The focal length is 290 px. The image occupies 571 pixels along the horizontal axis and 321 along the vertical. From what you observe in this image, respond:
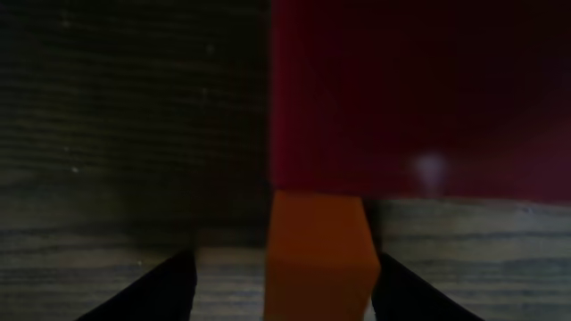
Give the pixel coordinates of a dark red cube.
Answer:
[419,89]

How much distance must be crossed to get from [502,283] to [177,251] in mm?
115

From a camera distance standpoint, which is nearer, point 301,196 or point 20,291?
point 301,196

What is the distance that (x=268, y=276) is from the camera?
0.215 feet

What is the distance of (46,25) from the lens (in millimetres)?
66

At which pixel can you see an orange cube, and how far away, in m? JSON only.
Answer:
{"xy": [318, 259], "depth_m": 0.064}

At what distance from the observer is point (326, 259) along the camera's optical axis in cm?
6.4

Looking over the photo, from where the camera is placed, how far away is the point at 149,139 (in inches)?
3.13

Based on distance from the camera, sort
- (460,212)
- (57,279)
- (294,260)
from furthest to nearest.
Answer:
(57,279) > (460,212) > (294,260)

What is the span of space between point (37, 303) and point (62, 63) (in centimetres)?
10.7

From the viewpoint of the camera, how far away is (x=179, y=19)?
0.212 feet

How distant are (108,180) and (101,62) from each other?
0.116ft

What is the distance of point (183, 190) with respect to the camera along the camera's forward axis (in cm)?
8.7

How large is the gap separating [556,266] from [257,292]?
0.10 m

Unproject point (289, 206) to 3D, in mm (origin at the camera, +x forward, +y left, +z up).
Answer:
(76, -3, -12)

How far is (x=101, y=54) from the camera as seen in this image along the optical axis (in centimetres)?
6.9

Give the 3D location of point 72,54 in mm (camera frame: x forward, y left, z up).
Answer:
(69, 50, 26)

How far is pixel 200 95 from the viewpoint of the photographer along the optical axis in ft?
0.24
